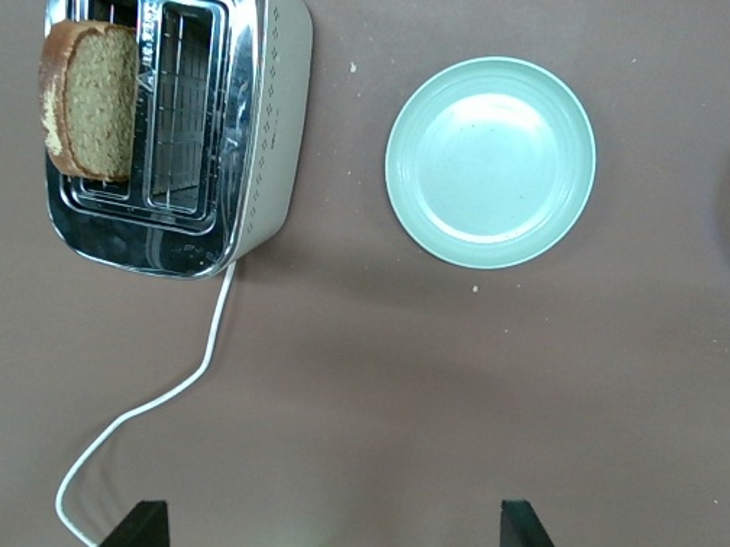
If the image were rotated a full 360 degrees, which side would the toaster be on, right or left?
Answer: Left.
Turning the photo 90 degrees so its right edge becomes the bottom, would the toaster be above or below the gripper?
Answer: Above.
